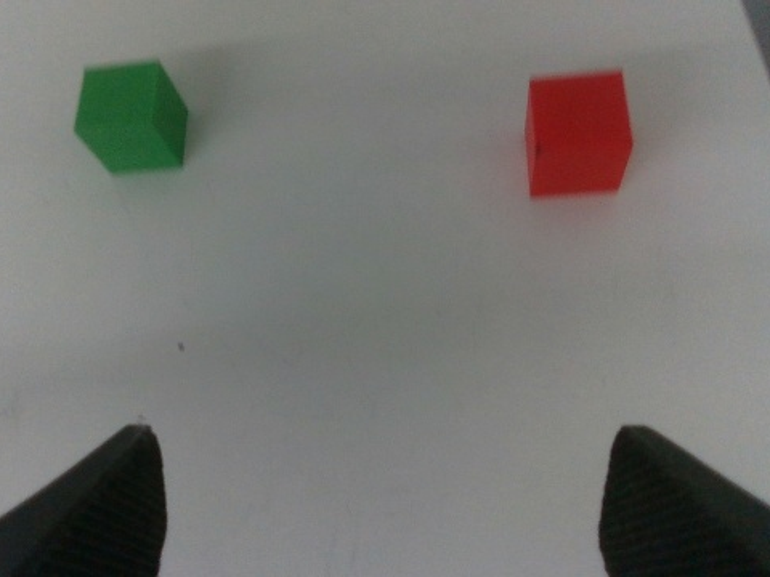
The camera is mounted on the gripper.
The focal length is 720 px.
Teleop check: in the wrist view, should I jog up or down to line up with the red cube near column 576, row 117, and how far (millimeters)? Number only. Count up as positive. 21
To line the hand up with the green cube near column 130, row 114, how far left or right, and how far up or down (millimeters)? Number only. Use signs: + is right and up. [-138, 16]
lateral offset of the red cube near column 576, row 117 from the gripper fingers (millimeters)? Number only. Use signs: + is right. 116
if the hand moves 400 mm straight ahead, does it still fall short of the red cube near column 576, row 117 No
